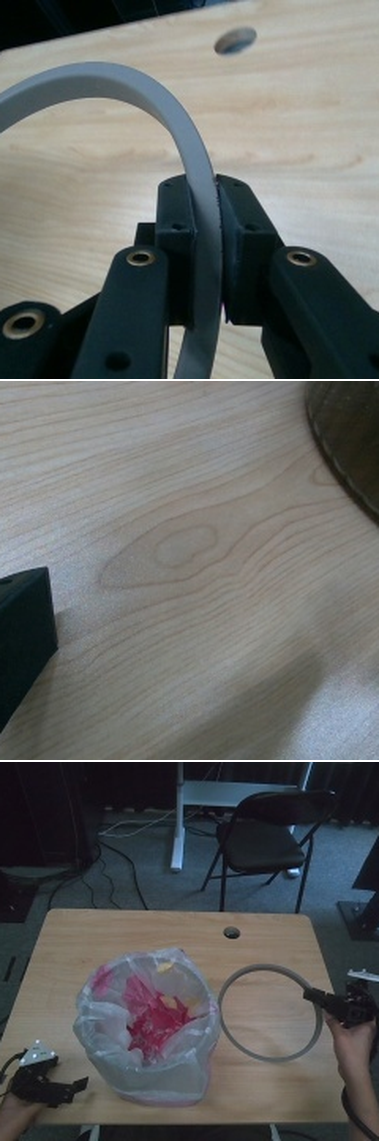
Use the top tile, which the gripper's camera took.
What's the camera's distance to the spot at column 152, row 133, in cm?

36.2 cm.

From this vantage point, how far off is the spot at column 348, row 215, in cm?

23.8 cm.

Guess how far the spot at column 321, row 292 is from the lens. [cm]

6.3 cm.

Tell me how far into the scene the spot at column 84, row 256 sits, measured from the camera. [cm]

30.1 cm.

